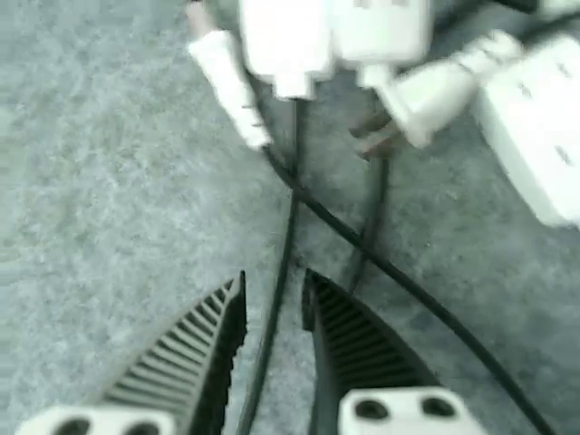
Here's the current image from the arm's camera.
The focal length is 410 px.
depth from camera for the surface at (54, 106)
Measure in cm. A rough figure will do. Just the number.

15

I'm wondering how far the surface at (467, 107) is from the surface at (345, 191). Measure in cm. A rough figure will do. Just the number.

4

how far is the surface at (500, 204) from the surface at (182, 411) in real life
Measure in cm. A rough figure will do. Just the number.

11

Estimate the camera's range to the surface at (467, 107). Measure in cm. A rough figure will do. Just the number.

13

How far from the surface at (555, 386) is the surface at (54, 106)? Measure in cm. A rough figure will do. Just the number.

19

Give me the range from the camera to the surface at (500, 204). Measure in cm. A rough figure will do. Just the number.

13

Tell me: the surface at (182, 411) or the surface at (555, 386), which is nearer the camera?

surface at (182, 411)

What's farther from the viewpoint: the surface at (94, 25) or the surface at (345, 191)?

surface at (94, 25)

